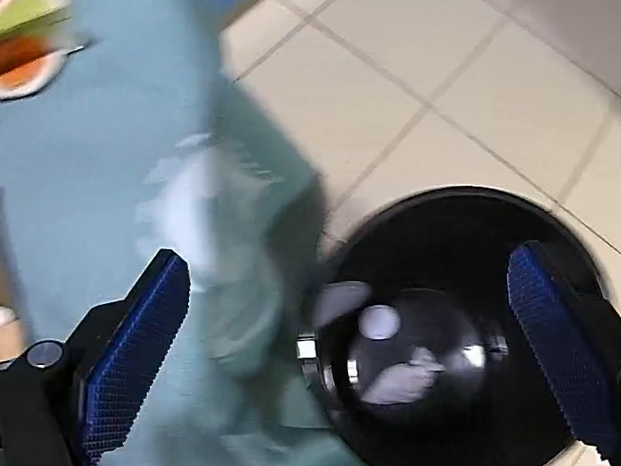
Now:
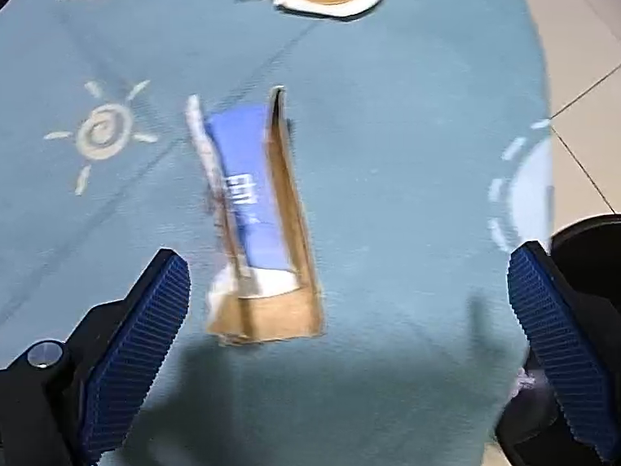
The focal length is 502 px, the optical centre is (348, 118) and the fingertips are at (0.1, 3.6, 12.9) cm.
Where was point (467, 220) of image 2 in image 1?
[120, 241]
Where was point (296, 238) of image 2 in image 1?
out of view
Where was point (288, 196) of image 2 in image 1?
out of view
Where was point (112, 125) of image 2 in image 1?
out of view
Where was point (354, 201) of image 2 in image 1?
[40, 242]
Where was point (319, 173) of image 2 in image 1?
[25, 225]
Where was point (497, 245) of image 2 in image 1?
[143, 258]
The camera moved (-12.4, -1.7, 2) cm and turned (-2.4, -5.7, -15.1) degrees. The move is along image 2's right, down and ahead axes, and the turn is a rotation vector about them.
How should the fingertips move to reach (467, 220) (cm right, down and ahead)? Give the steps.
Match in image 1: (120, 241)
Lens distortion: too large to triangulate
Depth by eye ≈ 17.3 cm
Right of the camera = (x - centre x) · depth / focal length = (467 - 348) · 17.3 / 502 = 4.1 cm
Down from the camera = (y - centre y) · depth / focal length = (220 - 118) · 17.3 / 502 = 3.5 cm
From the fingertips = (right, down, depth) - fingertips = (4.1, 3.5, 17.3) - (0.1, 3.6, 12.9) = (4.0, -0.1, 4.4) cm
Between the fingers? no
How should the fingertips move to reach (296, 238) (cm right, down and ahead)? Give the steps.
Match in image 1: out of view, so can't triangulate
Depth by eye ≈ 15.7 cm
Right of the camera = (x - centre x) · depth / focal length = (296 - 348) · 15.7 / 502 = -1.6 cm
Down from the camera = (y - centre y) · depth / focal length = (238 - 118) · 15.7 / 502 = 3.8 cm
From the fingertips = (right, down, depth) - fingertips = (-1.6, 3.8, 15.7) - (0.1, 3.6, 12.9) = (-1.7, 0.2, 2.8) cm
Between the fingers? no
